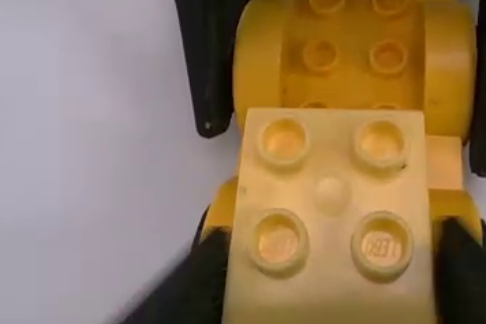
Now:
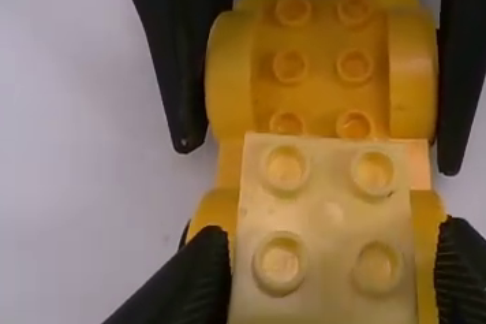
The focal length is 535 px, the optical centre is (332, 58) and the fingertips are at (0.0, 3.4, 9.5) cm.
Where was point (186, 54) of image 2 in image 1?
[215, 37]
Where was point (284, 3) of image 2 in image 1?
out of view
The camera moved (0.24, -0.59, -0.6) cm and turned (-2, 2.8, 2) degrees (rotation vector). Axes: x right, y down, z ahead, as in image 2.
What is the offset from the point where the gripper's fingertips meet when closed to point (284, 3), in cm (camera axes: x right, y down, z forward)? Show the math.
Match in image 1: out of view, so can't triangulate
Depth: about 12.6 cm
Right of the camera = (x - centre x) * depth / focal length = (284 - 332) * 12.6 / 535 = -1.1 cm
Down from the camera = (y - centre y) * depth / focal length = (3 - 58) * 12.6 / 535 = -1.3 cm
From the fingertips = (right, down, depth) - fingertips = (-1.1, -1.3, 12.6) - (0.0, 3.4, 9.5) = (-1.1, -4.7, 3.1) cm
Between the fingers? no
